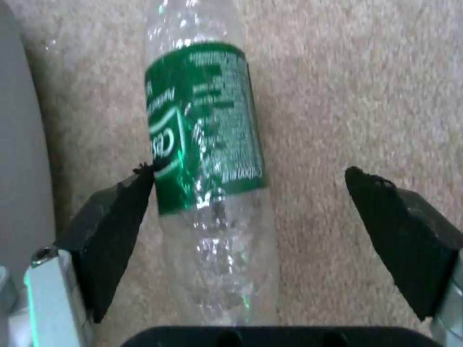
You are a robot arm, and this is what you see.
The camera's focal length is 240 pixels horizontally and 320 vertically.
[request] How far away does the green label sit from the point where this was shot?
A) 10.6 cm B) 7.0 cm
[reply] A
[request] I need the width of the green label.
A) 5.3 cm B) 11.2 cm
[reply] A
